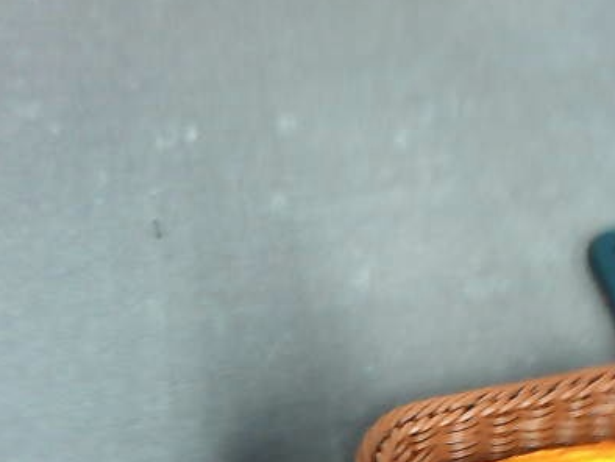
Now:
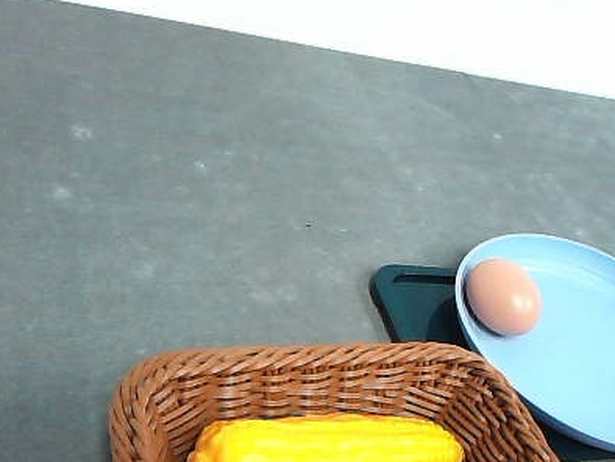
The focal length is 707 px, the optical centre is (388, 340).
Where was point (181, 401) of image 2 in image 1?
[415, 452]
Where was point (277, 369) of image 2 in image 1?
[502, 412]
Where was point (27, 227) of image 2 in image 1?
[253, 246]
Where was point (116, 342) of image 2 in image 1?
[345, 362]
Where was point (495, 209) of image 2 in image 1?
out of view
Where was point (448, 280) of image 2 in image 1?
out of view
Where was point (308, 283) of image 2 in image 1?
[520, 265]
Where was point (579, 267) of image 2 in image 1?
out of view
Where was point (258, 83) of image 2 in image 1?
[449, 14]
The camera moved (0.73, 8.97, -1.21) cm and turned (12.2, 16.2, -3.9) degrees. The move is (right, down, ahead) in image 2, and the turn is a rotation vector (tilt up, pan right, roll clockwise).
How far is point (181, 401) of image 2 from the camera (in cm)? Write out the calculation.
Same point in image 1: (415, 452)
Lens distortion: small
Corrected for the turn = (415, 452) rotated by (-12.2, -16.2, 3.9) degrees = (192, 616)
Disparity in y = 616 - 401 = 215 px
Pixels from centre = 616 - 340 = 276 px
Depth = (focal length · move down - pixels from centre · move ahead) / disparity = (707 · 8.97 - 276 · (-1.21)) / 215 = (6341.79 - (-333.96)) / 215 = 6675.75 / 215 = 31.1 cm
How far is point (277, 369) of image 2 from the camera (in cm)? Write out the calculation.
Same point in image 1: (502, 412)
Lens distortion: small
Corrected for the turn = (502, 412) rotated by (-12.2, -16.2, 3.9) degrees = (290, 571)
Disparity in y = 571 - 369 = 202 px
Pixels from centre = 571 - 340 = 231 px
Depth = (focal length · move down - pixels from centre · move ahead) / disparity = (707 · 8.97 - 231 · (-1.21)) / 202 = (6341.79 - (-279.51)) / 202 = 6621.3 / 202 = 32.8 cm
